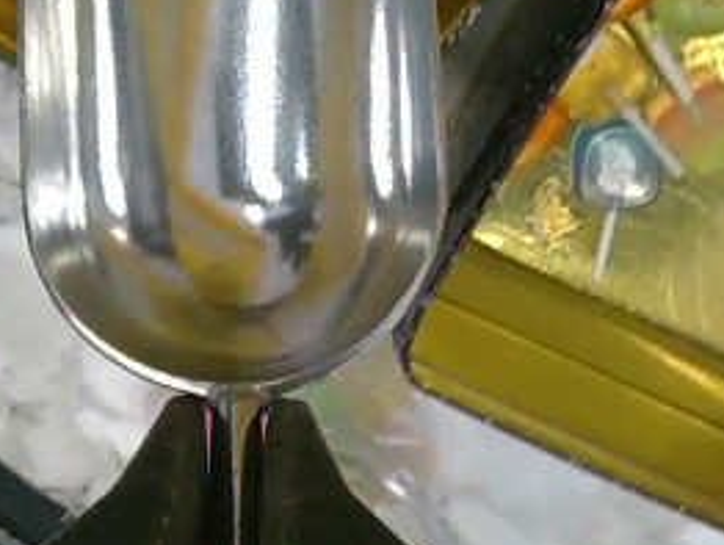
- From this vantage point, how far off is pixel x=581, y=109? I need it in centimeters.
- Approximately 25.4 cm.
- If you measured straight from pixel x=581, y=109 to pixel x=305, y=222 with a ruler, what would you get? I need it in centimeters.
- Around 12.5 cm.
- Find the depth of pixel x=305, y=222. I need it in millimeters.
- Close to 148 mm.
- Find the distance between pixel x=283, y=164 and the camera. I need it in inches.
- About 5.9 in from the camera.
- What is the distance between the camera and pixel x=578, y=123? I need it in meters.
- Looks like 0.257 m.
